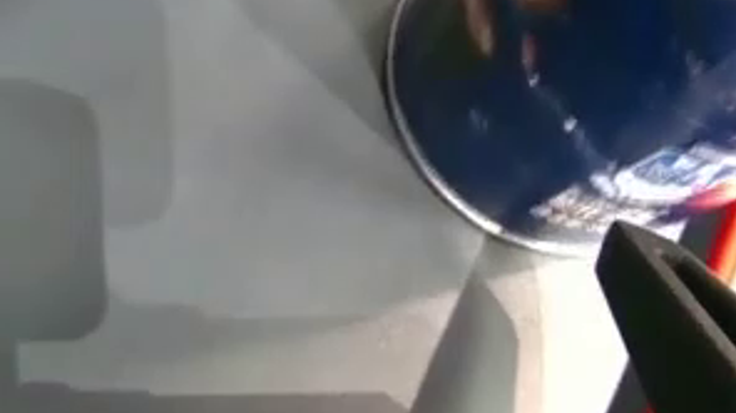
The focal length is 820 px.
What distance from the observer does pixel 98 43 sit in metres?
0.151

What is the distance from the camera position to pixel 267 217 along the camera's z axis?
147 millimetres

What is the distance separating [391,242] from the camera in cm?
14.9

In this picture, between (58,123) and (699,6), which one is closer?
(699,6)

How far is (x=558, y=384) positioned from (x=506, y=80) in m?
0.055

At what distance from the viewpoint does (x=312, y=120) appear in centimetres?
15.4

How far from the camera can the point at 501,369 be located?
147mm

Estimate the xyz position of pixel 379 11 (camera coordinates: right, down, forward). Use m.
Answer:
(0.002, -0.037, 0.164)

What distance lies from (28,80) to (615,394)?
12.1 cm

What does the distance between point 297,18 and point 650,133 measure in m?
0.070

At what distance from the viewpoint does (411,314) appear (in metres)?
0.146

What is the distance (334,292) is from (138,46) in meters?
0.060

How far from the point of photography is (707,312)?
120 millimetres

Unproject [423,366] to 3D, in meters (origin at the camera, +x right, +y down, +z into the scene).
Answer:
(0.009, 0.028, 0.143)

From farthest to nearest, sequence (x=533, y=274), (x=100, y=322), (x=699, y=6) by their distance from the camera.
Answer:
(x=533, y=274) > (x=100, y=322) > (x=699, y=6)

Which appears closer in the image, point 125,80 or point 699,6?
point 699,6

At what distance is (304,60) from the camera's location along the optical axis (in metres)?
0.157

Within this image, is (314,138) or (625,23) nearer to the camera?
(625,23)

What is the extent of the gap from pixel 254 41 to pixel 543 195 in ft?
0.197

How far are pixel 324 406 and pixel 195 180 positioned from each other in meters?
0.047

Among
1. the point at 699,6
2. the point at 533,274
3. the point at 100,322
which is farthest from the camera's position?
the point at 533,274

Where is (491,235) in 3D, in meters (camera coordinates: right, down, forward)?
(0.022, 0.006, 0.154)

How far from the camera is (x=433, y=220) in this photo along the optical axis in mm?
153
